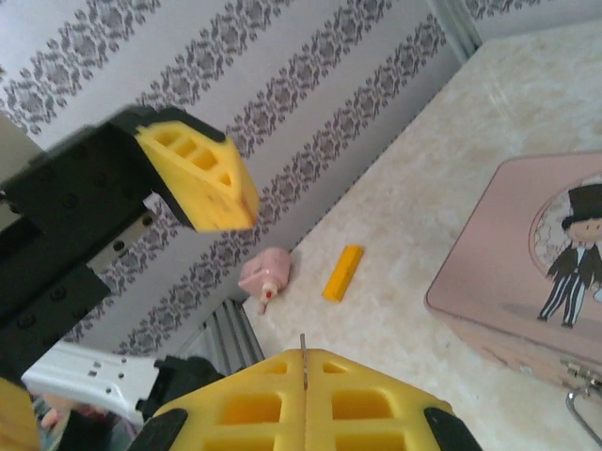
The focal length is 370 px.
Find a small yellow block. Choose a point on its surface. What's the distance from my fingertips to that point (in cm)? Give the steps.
Where the fingertips would meet: at (303, 369), depth: about 9.3 cm
Small yellow block: at (352, 254), depth: about 55.9 cm
Ahead = object depth - fingertip depth = 55.9 - 9.3 = 46.6 cm
Right of the fingertips: about 7.6 cm
Down from the fingertips: about 0.2 cm
Straight-line distance = sqrt(ahead^2 + right^2 + down^2) = sqrt(46.6^2 + 7.6^2 + 0.2^2) = 47.2 cm
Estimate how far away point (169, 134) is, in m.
0.165
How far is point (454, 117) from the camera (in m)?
0.627
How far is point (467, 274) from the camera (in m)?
0.311
